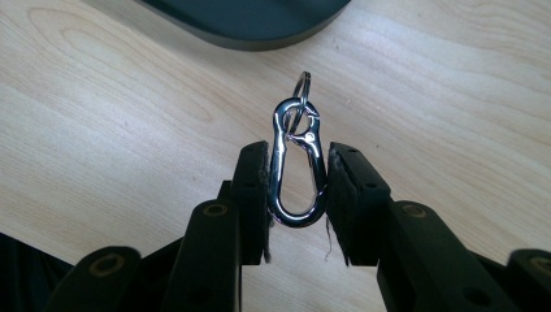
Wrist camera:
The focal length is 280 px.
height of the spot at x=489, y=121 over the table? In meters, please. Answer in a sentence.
Measured up from the table, the spot at x=489, y=121 is at 0.000 m.
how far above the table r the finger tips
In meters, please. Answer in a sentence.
To bring its tips level with the table, the hand must descend 0.076 m.
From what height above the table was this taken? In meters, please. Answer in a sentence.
The camera is 0.186 m above the table.
